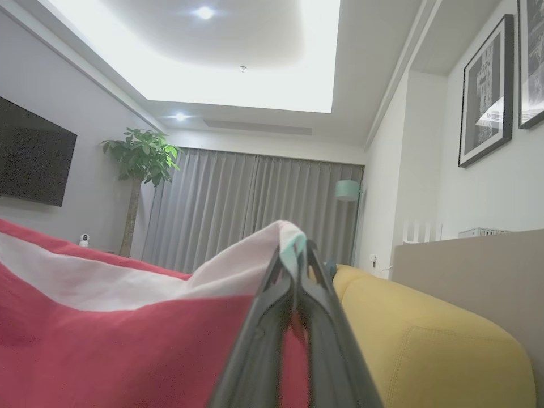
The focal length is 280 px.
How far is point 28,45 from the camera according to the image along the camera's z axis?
244.9 cm

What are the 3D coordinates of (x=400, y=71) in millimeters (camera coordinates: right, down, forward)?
(1042, -1080, 2267)

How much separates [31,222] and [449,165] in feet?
11.07

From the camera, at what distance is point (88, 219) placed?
320.2 cm

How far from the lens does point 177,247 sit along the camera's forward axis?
4.14 metres

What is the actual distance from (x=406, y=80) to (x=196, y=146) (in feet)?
10.25

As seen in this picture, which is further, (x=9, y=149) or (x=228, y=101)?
(x=228, y=101)

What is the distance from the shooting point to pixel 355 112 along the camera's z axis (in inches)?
126.18

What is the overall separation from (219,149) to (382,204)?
2749 mm

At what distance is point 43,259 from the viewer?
7.88 inches

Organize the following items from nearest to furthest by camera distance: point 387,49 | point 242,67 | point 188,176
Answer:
1. point 387,49
2. point 242,67
3. point 188,176

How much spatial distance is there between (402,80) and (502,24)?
97.8 centimetres

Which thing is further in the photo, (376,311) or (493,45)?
(493,45)

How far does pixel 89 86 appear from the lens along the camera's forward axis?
3.10m

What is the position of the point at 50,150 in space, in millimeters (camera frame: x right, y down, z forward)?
(-1979, -474, 2638)

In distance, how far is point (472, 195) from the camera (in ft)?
4.49

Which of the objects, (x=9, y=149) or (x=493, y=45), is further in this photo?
(x=9, y=149)

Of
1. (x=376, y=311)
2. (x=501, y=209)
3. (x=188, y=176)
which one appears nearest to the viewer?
(x=376, y=311)

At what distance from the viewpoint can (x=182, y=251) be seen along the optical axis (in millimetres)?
4114

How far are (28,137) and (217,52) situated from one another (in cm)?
174.9

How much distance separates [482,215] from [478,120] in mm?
500

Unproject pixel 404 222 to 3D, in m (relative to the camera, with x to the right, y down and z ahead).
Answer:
(0.891, 0.123, 1.808)

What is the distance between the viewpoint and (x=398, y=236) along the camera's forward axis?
1.81 m
